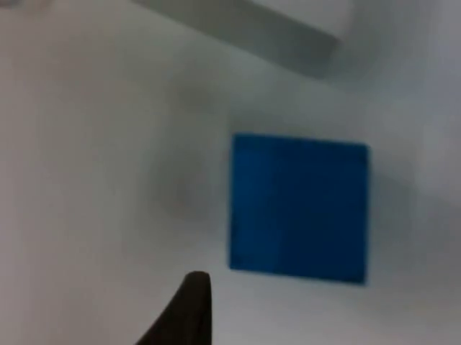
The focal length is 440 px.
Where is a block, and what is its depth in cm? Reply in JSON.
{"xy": [299, 208], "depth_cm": 16.2}
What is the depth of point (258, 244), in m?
0.165
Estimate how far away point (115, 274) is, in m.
0.214
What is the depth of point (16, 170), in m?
0.220
